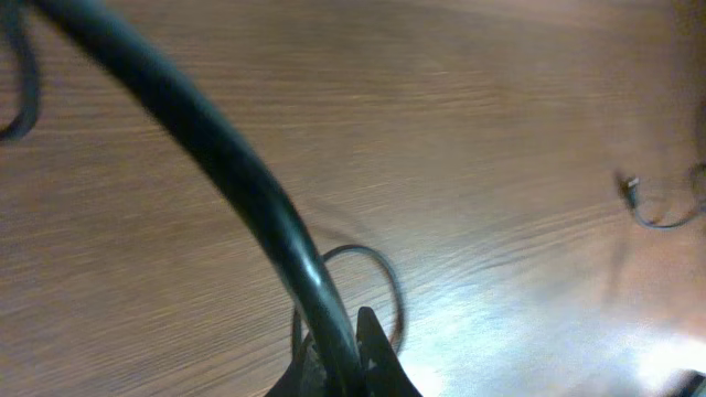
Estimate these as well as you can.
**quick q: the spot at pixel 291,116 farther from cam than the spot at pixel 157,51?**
Yes.

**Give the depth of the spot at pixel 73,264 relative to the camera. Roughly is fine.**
20 centimetres.

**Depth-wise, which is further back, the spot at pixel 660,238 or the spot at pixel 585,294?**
The spot at pixel 660,238.

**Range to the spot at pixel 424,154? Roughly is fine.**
33 centimetres.

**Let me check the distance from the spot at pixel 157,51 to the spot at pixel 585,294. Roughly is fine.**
53 centimetres.

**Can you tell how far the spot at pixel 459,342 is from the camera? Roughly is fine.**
34 centimetres.

